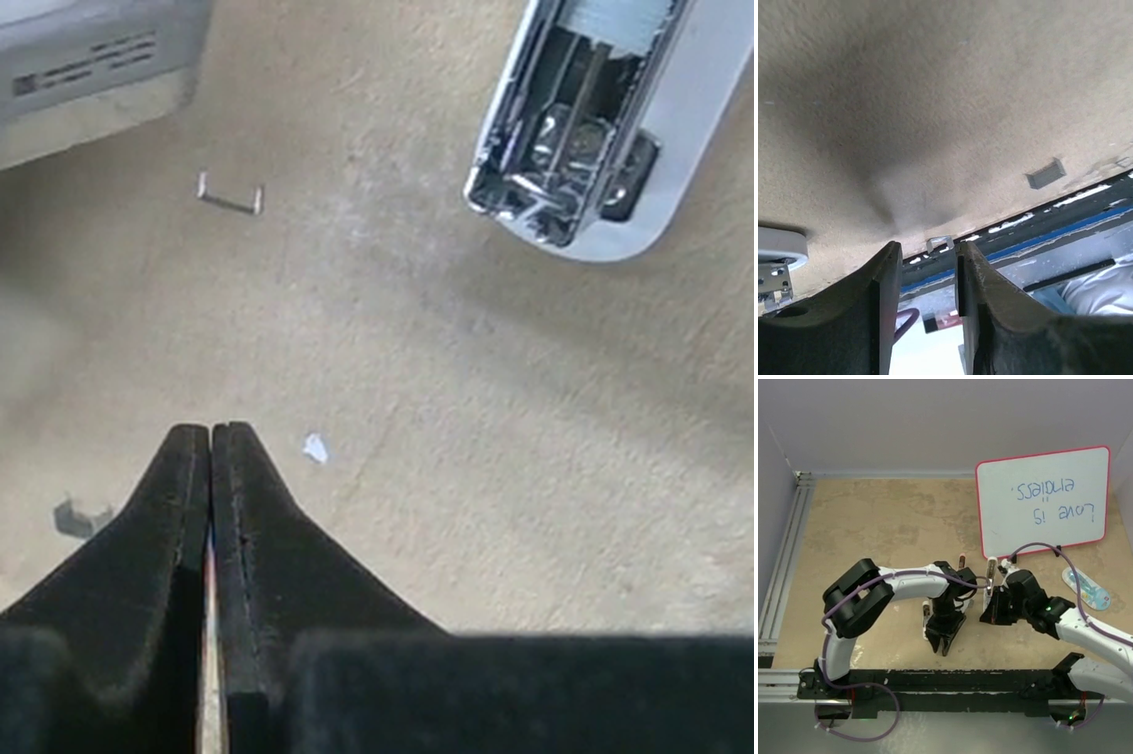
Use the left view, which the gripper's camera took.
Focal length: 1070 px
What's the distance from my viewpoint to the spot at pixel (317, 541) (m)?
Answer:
0.100 meters
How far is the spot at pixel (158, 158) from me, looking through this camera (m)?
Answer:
0.198 meters
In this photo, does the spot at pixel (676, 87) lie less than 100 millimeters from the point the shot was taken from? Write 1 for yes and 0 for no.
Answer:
0
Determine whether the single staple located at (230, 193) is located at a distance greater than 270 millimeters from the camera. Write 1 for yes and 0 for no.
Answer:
0
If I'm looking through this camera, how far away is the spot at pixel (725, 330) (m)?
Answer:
0.165 meters
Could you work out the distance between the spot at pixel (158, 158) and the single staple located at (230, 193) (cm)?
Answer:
1.7 centimeters
